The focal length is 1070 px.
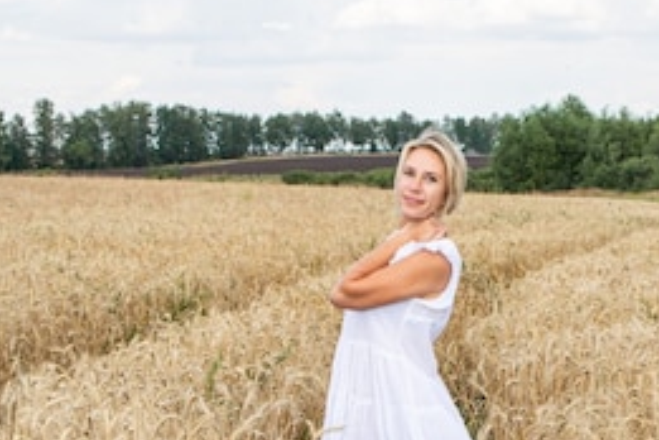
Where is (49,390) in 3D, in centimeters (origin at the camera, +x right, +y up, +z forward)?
(-160, -98, 624)

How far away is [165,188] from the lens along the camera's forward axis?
46.9m

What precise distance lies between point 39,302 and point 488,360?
15.2 feet

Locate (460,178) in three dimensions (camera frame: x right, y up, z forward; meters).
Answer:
(0.61, 0.19, 4.88)

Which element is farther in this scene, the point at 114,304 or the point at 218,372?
the point at 114,304

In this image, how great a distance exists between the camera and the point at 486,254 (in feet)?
57.8

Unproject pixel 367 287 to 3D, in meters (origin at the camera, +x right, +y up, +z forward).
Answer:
(0.17, -0.29, 4.63)

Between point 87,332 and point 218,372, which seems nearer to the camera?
point 218,372

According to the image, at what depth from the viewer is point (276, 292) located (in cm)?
1317

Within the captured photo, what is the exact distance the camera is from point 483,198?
4238 centimetres

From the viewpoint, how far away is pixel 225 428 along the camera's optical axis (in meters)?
5.90

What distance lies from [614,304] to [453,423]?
6362 mm

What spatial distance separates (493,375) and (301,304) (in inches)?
113

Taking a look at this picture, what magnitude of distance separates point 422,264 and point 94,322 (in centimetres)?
674

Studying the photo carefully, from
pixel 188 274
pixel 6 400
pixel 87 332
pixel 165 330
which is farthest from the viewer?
pixel 188 274

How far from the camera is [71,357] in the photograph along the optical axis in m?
9.29

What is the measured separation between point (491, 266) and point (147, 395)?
11.7 metres

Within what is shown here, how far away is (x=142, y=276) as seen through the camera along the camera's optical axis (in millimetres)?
13108

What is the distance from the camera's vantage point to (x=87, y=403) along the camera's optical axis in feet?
19.2

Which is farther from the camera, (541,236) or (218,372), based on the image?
(541,236)

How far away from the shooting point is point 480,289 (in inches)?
572

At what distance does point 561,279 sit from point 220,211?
52.1 ft

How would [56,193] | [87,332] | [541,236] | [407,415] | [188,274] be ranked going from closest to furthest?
[407,415]
[87,332]
[188,274]
[541,236]
[56,193]
